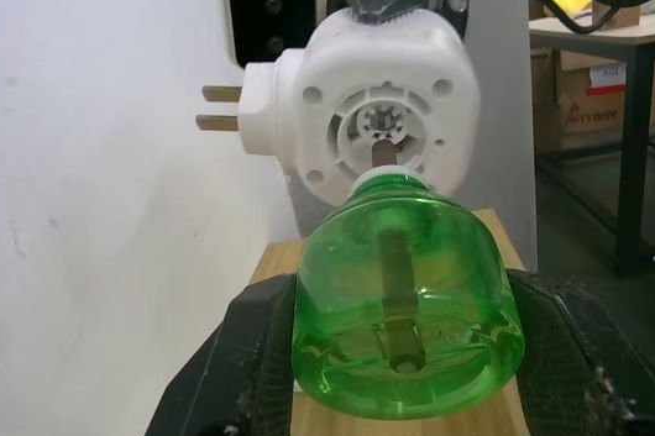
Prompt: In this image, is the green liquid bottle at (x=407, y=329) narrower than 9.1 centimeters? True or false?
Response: True

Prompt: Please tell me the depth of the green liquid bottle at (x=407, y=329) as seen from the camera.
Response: 8.0 centimeters

